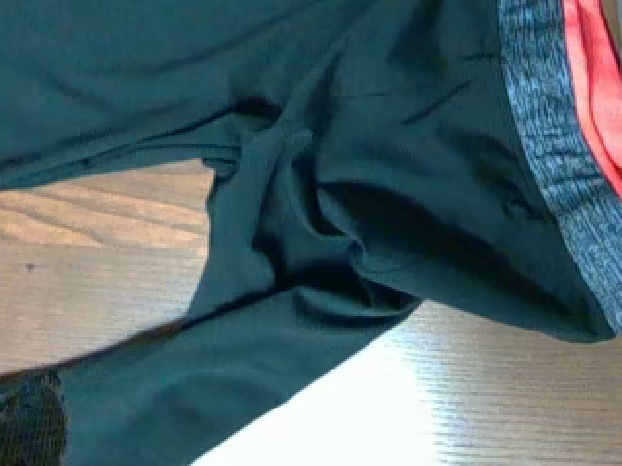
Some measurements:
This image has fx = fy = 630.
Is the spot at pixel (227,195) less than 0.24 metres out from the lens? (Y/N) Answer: N
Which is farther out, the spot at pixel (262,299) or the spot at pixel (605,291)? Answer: Comparing the spot at pixel (605,291) and the spot at pixel (262,299), the more distant object is the spot at pixel (262,299).
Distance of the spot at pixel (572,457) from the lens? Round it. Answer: The distance from the camera to the spot at pixel (572,457) is 0.38 metres.
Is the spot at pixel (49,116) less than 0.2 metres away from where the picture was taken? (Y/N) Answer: N
